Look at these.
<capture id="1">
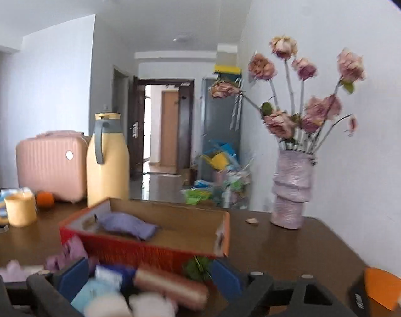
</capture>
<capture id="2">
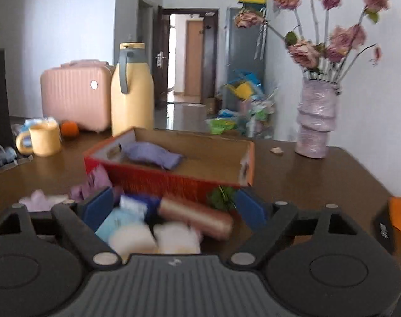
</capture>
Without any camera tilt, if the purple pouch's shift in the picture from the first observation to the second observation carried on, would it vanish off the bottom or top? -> top
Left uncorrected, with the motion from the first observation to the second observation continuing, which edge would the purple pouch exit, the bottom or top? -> top
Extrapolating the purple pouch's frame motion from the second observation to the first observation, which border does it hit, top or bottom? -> bottom
